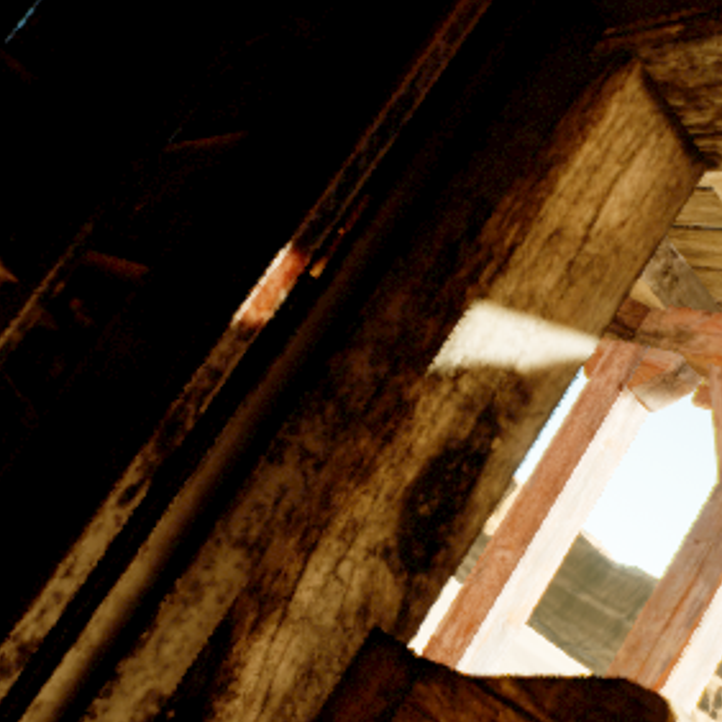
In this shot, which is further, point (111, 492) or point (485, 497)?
point (485, 497)

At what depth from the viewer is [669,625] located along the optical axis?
2141mm

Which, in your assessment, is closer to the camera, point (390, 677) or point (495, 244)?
point (390, 677)

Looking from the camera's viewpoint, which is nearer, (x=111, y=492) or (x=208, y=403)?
(x=111, y=492)

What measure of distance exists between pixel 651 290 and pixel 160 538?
243 cm

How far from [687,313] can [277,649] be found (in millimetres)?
2436

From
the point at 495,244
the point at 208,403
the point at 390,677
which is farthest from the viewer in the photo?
the point at 495,244

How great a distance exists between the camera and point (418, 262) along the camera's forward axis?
0.73 meters

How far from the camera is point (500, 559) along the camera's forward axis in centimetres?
272

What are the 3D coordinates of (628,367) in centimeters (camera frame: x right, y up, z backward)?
(94, -3, -280)

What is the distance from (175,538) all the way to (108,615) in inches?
3.1

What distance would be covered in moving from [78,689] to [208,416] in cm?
24

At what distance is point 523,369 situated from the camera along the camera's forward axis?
733 millimetres

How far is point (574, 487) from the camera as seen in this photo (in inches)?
107

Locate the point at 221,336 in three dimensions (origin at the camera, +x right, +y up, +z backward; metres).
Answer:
(-0.11, 0.02, -0.64)

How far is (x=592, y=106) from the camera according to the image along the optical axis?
74 centimetres

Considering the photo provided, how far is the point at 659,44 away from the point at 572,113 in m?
0.09

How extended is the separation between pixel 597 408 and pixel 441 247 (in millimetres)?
2209

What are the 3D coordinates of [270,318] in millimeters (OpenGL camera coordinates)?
(-76, 35, -717)

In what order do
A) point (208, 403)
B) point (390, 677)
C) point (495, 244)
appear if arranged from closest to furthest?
point (390, 677) → point (208, 403) → point (495, 244)

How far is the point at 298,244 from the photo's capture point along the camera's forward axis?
67 cm

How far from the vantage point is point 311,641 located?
2.21 feet

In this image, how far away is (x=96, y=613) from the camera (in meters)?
0.66
